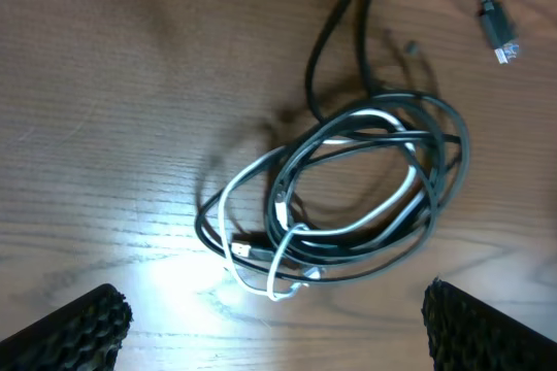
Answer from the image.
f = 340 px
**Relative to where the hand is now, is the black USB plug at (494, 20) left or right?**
Right.

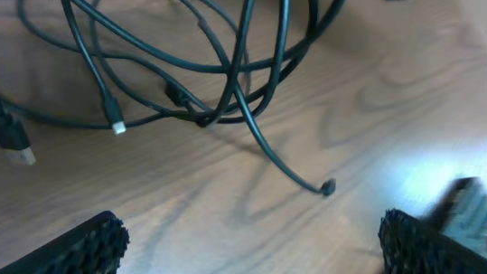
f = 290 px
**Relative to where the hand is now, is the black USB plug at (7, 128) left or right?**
Left.

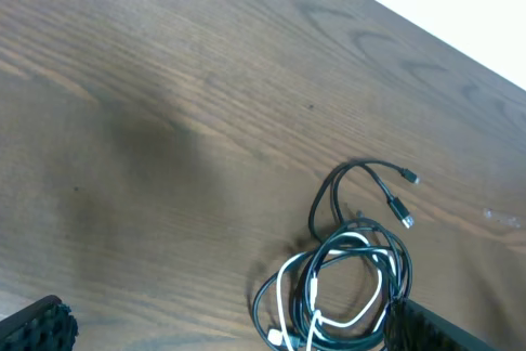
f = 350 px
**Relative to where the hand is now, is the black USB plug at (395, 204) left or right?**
Right.

